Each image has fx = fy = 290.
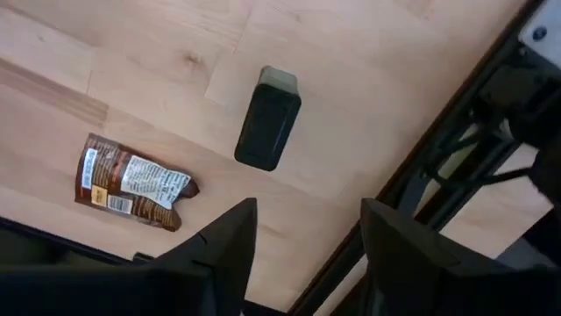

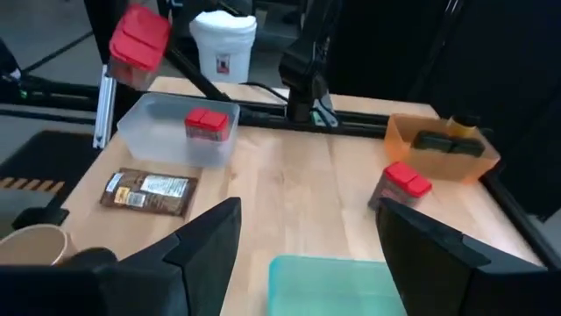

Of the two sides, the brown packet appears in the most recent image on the left.
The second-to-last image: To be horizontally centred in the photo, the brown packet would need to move right.
